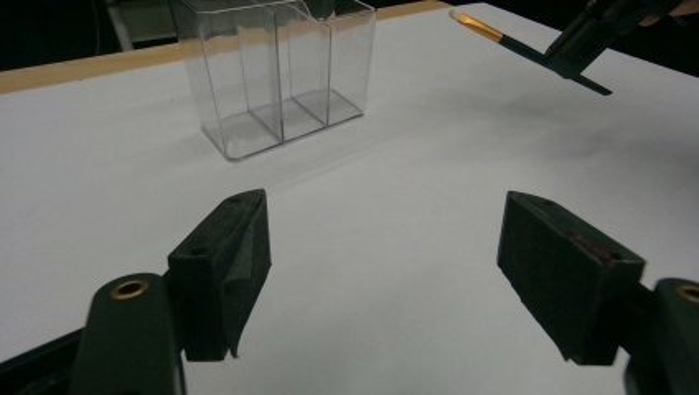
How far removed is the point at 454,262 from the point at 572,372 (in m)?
0.075

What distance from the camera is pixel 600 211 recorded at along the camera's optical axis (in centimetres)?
25.1

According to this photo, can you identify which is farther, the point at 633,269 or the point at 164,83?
the point at 164,83

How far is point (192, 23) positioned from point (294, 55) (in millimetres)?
62

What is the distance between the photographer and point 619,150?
30.9cm

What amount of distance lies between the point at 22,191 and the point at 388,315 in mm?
234

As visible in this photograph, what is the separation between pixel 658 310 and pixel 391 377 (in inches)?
4.69

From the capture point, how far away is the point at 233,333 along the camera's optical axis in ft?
0.245

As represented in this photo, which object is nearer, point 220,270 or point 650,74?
point 220,270

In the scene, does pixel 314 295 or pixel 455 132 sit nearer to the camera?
pixel 314 295

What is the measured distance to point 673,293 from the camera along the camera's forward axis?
6.2 centimetres

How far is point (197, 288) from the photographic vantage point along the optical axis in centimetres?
6.7

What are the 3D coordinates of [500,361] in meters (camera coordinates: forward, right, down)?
(0.167, 0.071, 0.077)

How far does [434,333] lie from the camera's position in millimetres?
175

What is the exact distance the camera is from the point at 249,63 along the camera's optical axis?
218 millimetres

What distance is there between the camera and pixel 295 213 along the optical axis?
0.740 feet

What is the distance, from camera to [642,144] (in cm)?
31.9

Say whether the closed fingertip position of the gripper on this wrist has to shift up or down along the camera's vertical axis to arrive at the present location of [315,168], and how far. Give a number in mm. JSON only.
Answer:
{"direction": "up", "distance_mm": 29}

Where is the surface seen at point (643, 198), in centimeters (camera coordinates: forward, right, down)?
(26.4, 21.9, 0.0)

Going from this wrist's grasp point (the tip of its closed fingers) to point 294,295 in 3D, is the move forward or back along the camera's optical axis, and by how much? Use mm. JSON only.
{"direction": "forward", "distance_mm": 70}

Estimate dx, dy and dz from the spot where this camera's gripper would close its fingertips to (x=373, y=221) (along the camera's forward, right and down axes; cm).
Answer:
(11.3, 0.5, 0.7)

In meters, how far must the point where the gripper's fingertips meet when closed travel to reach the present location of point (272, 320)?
0.092

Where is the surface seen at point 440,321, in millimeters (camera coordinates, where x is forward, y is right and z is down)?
(179, 46, 62)

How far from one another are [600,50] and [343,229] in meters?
0.227

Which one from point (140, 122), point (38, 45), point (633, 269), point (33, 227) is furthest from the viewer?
point (38, 45)

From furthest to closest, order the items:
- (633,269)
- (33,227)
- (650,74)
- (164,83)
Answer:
(650,74) > (164,83) > (33,227) > (633,269)

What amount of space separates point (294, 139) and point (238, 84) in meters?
0.066
